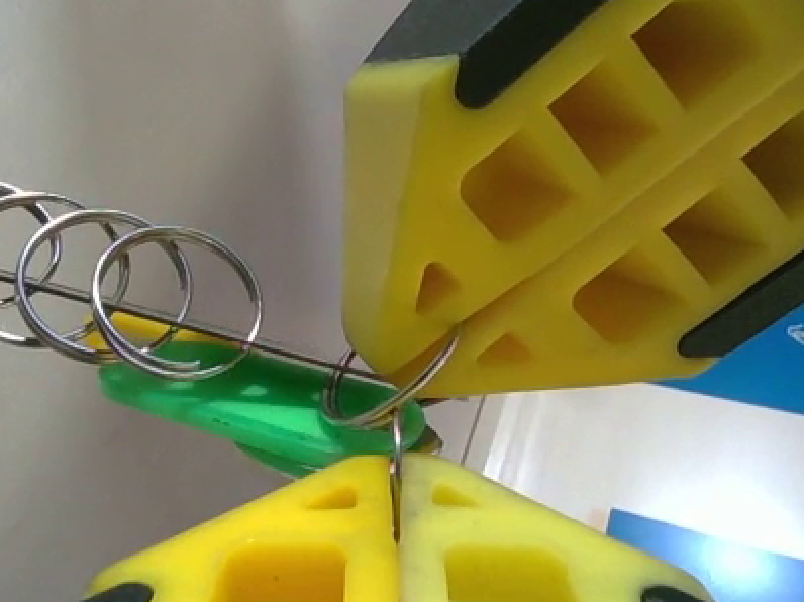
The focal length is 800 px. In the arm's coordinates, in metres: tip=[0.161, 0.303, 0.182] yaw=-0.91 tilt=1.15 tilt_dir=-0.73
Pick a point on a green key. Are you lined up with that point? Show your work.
Green key: pixel (247, 405)
Where the gripper would land if it went straight down: (259, 455)
Error right in the image ≈ 0.004 m
Error up in the image ≈ 0.004 m
Image right, in the arm's axes = (cos(yaw), sin(yaw)) = (cos(-0.91), sin(-0.91)) = (0.614, -0.790)
Image up, in the arm's axes = (-sin(yaw), cos(yaw)) = (0.790, 0.614)
Move = error right × image right + error up × image up = 0.004 × (0.614, -0.790) + 0.004 × (0.790, 0.614) = (0.006, -0.001) m
Goal = tip + move = (0.161, 0.303) + (0.006, -0.001) = (0.167, 0.302) m
Length of the move = √(0.006² + (-0.001)²) = 0.006 m
Lined up (within 0.02 m)? 0.006 < 0.02, so yes
